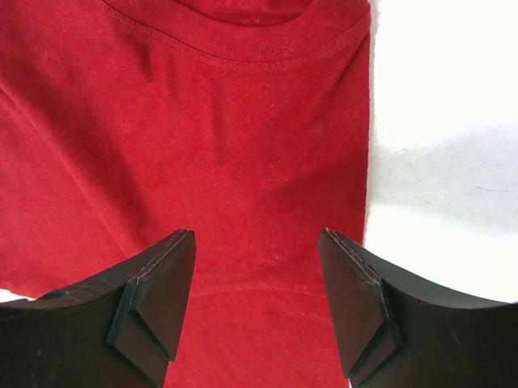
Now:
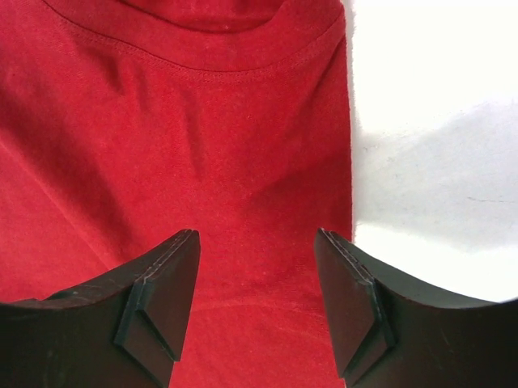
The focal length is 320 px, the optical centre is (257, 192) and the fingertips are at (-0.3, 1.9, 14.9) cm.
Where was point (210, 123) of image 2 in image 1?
[234, 110]
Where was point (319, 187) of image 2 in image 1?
[336, 174]
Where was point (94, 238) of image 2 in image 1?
[112, 219]
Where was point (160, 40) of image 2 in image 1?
[193, 30]
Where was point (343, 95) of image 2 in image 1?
[364, 87]
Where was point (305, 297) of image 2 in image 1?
[316, 281]
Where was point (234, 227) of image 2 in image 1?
[250, 212]
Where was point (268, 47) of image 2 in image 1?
[296, 39]
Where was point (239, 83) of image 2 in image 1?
[266, 73]
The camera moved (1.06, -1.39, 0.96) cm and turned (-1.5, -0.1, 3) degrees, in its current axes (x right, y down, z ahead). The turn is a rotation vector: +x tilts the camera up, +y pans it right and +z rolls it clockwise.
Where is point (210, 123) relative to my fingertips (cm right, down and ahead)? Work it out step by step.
In image 1: (234, 110)
Lens distortion: small
With the camera's turn undone = (234, 110) rotated by (1.5, 0.1, -3) degrees = (230, 102)
Shift in y = 102 - 123 = -21 px
Pixels from centre = 102 - 192 = -90 px
Depth = (focal length * move down - pixels from centre * move ahead) / shift = (320 * (-1.39) - (-90) * 0.96) / (-21) = (-444.8 - (-86.4)) / (-21) = -358.4 / (-21) = 17.1 cm
Right of the camera = (x - centre x) * depth / focal length = (210 - 257) * 17.1 / 320 = -2.5 cm
Down from the camera = (y - centre y) * depth / focal length = (123 - 192) * 17.1 / 320 = -3.7 cm
Offset = (right, down, depth) - fingertips = (-2.5, -3.7, 17.1) - (-0.3, 1.9, 14.9) = (-2.2, -5.6, 2.2) cm
If I closed now, would that point be between the fingertips? no
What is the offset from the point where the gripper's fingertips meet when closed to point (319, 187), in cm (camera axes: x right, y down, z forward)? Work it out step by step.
In image 1: (336, 174)
Lens distortion: small
With the camera's turn undone = (336, 174) rotated by (1.5, 0.1, -3) degrees = (335, 161)
Shift in y = 161 - 187 = -26 px
Pixels from centre = 161 - 192 = -31 px
Depth = (focal length * move down - pixels from centre * move ahead) / shift = (320 * (-1.39) - (-31) * 0.96) / (-26) = (-444.8 - (-29.76)) / (-26) = -415.04 / (-26) = 16.0 cm
Right of the camera = (x - centre x) * depth / focal length = (319 - 257) * 16.0 / 320 = 3.1 cm
Down from the camera = (y - centre y) * depth / focal length = (187 - 192) * 16.0 / 320 = -0.2 cm
Offset = (right, down, depth) - fingertips = (3.1, -0.2, 16.0) - (-0.3, 1.9, 14.9) = (3.4, -2.1, 1.1) cm
If I closed now, would that point be between the fingertips? no
